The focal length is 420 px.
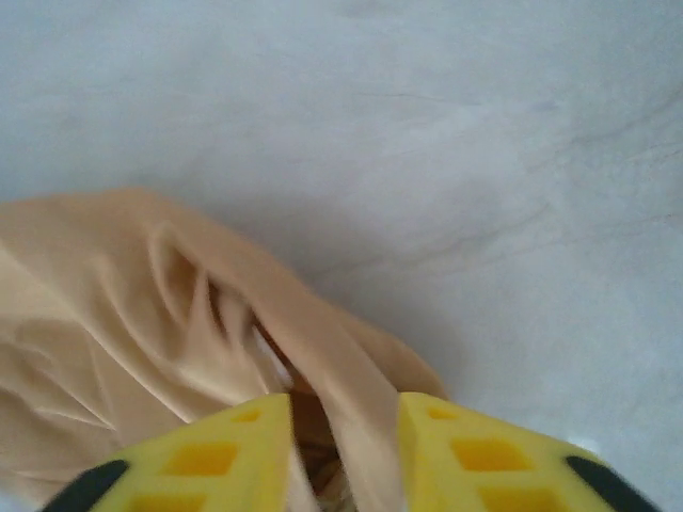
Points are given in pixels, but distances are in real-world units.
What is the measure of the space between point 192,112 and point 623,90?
26.0cm

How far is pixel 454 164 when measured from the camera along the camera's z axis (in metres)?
0.243

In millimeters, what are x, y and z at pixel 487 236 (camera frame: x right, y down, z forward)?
(87, -12, 243)

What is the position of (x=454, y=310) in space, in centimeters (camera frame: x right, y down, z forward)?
(7.1, 3.2, 25.4)

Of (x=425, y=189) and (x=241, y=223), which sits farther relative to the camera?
(x=241, y=223)

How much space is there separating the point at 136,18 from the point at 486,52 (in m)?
0.240

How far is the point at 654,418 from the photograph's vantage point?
0.751 feet

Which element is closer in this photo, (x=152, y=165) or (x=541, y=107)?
(x=541, y=107)

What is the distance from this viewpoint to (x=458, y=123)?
0.786ft

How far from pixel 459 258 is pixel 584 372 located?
0.095 m

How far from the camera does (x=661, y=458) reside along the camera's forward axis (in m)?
0.231

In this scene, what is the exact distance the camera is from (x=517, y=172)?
0.234 m

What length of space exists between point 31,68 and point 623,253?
1.426ft

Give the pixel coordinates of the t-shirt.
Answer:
(107, 309)

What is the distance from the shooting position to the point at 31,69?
32.8 centimetres

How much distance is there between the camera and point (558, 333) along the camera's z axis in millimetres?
238

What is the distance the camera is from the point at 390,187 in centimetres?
25.6

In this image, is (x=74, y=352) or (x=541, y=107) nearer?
(x=541, y=107)
